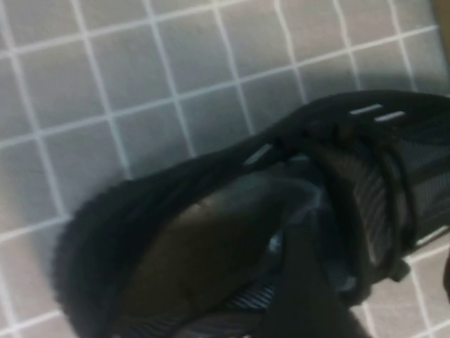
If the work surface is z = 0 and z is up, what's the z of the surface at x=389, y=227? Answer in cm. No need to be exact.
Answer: 7
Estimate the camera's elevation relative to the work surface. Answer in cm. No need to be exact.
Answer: 25
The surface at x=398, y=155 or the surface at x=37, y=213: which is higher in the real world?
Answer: surface at x=398, y=155
